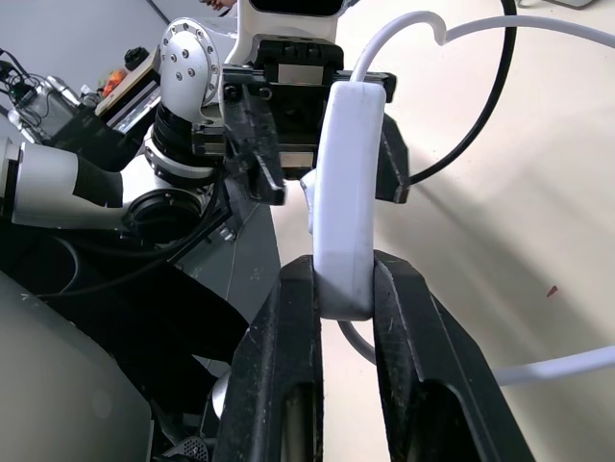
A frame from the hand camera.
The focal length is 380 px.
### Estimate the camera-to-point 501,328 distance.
Approximately 206 millimeters.

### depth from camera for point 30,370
That's 235 millimeters.

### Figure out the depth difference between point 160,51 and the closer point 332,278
The gap is 177 millimeters.

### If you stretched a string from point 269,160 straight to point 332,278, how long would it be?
They're about 56 millimeters apart.

